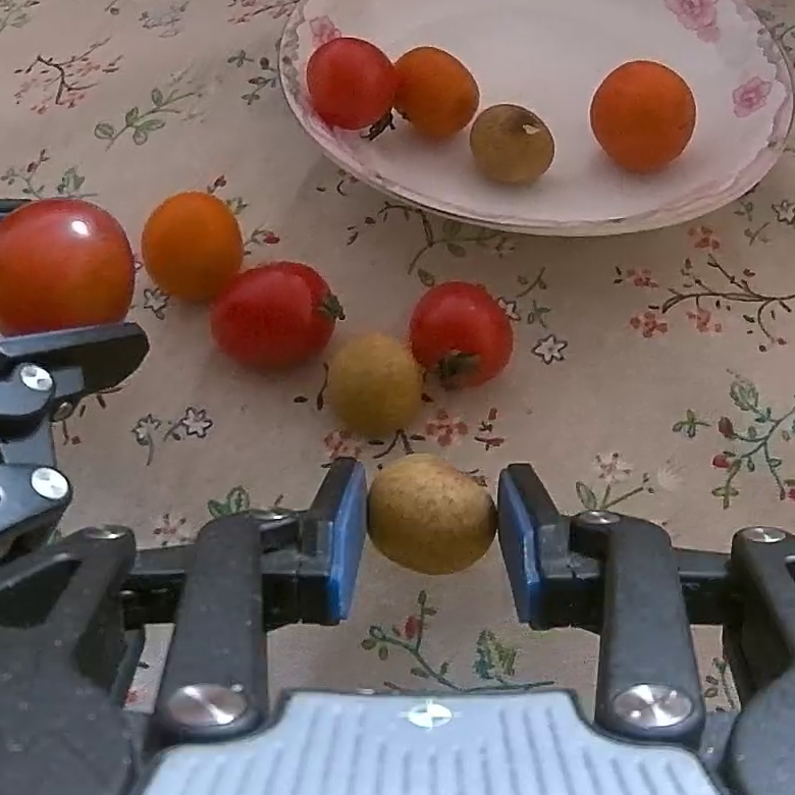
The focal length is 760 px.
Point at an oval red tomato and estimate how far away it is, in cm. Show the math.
Location: (274, 314)
Edges: (258, 266), (289, 368)
Apparent size = √((289 - 258)² + (368 - 266)²) = 107 px
True size ≈ 2.9 cm
Distance = focal length · true size / apparent size = 760 · 2.9 / 107 = 20.6 cm
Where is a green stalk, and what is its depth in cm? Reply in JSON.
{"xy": [459, 367], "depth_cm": 19.7}
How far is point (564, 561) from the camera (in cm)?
9.9
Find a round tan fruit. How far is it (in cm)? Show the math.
Location: (376, 383)
Edges: (369, 437), (379, 334)
Apparent size = √((379 - 369)² + (437 - 334)²) = 103 px
True size ≈ 2.8 cm
Distance = focal length · true size / apparent size = 760 · 2.8 / 103 = 20.7 cm
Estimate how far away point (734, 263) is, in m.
0.24
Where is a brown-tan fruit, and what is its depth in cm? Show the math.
Location: (512, 143)
Edges: (477, 114), (540, 177)
Apparent size = √((540 - 477)² + (177 - 114)²) = 89 px
True size ≈ 2.8 cm
Distance = focal length · true size / apparent size = 760 · 2.8 / 89 = 23.9 cm
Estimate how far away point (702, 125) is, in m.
0.26
